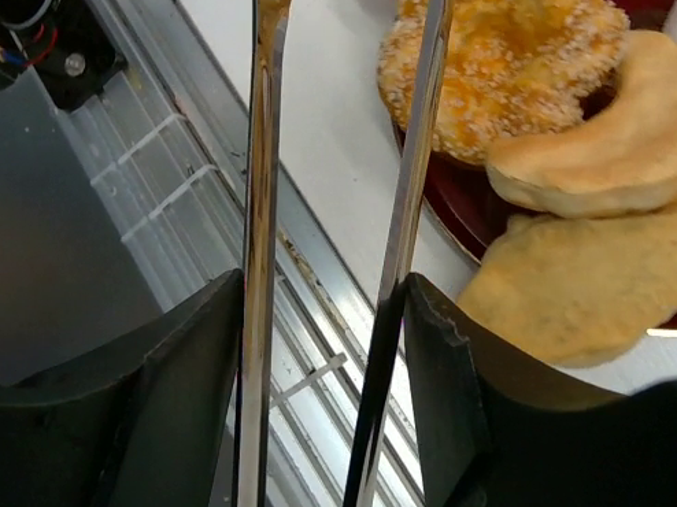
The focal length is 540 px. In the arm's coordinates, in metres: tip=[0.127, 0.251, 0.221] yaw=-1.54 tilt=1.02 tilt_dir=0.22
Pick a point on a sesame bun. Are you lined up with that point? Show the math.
Sesame bun: pixel (510, 39)
Where the gripper would land if it went straight down: (430, 284)
Gap right in the image ≈ 0.054 m
Gap up in the image ≈ 0.130 m
Image right, in the arm's axes = (cos(yaw), sin(yaw)) = (cos(-1.54), sin(-1.54)) = (0.031, -1.000)
Image up, in the arm's axes = (-sin(yaw), cos(yaw)) = (1.000, 0.031)
Move = gap right × image right + gap up × image up = 0.054 × (0.031, -1.000) + 0.130 × (1.000, 0.031) = (0.132, -0.050) m
New position = tip + move = (0.127, 0.251) + (0.132, -0.050) = (0.259, 0.201) m
Distance to move = √(0.132² + (-0.050)²) = 0.141 m
Lined up (within 0.02 m)? 0.141 ≥ 0.02, so no
